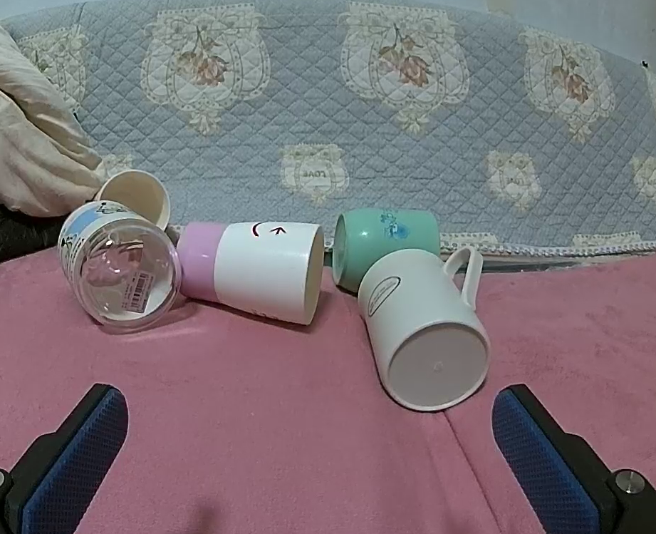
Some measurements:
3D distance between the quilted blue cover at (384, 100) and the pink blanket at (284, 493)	529 millimeters
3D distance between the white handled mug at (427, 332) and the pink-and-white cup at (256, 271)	127 millimeters
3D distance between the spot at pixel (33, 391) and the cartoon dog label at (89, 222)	129 millimeters
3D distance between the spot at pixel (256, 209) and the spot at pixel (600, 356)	417 millimeters
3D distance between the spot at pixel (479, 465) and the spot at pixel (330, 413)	93 millimeters
